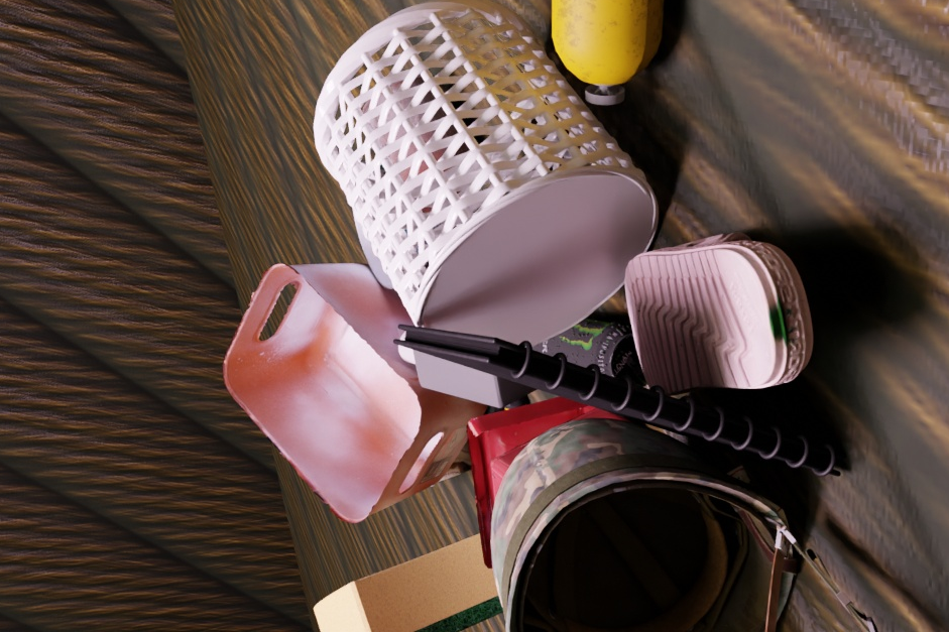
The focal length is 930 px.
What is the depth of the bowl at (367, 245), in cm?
103.6
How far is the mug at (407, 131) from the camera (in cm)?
91.4
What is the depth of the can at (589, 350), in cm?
73.1
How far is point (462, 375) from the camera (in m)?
0.857
